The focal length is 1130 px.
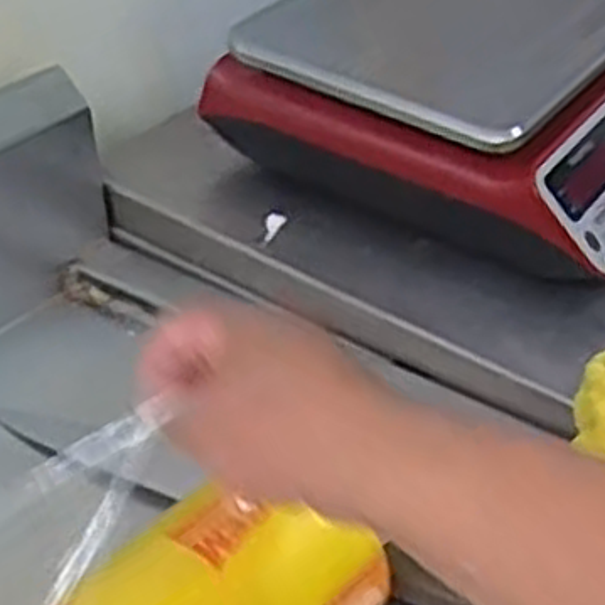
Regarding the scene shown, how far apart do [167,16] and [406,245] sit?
0.305m

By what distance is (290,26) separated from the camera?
2.556ft

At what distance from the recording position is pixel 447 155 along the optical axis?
2.378 feet

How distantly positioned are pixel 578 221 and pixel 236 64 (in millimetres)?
263

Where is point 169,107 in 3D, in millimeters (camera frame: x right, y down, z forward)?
(-108, -160, 945)

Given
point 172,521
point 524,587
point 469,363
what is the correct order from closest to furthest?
point 524,587 < point 172,521 < point 469,363

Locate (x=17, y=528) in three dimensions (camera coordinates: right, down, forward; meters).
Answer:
(-0.169, 0.134, 0.676)

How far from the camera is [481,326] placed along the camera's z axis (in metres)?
0.709

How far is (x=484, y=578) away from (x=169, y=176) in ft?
1.788

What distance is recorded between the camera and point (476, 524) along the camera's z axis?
37.3cm

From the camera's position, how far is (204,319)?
1.502ft

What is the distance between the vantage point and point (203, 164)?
869mm

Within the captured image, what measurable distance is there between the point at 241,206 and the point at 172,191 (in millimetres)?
59

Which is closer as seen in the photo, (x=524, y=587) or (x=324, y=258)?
(x=524, y=587)

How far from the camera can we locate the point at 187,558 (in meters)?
0.512

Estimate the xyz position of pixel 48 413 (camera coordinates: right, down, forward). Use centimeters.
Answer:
(-16.2, 7.1, 72.9)

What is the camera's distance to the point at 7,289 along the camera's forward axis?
32.07 inches

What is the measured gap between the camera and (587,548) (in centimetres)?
35.7

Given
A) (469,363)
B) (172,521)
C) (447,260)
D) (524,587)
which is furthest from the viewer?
(447,260)

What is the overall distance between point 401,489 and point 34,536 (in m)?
0.356

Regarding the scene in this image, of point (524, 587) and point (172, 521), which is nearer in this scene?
point (524, 587)

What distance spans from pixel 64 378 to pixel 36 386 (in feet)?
0.064
